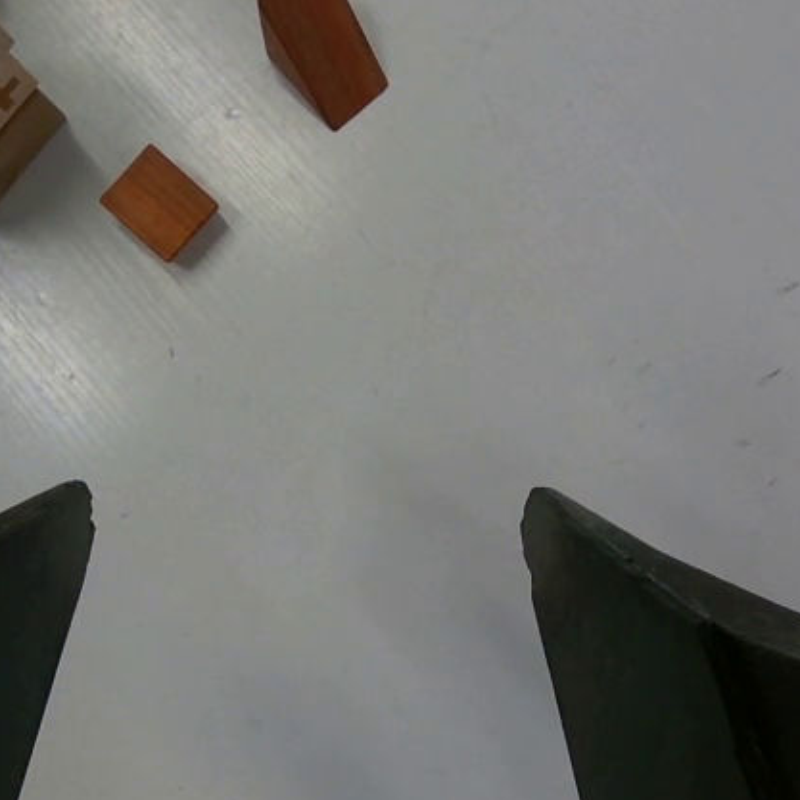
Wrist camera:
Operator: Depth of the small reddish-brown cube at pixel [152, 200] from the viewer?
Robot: 28.4 cm
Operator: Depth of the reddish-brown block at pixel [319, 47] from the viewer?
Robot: 27.8 cm
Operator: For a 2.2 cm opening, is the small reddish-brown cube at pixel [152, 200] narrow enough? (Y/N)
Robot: N
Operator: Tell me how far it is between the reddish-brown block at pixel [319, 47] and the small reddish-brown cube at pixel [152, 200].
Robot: 8.4 cm
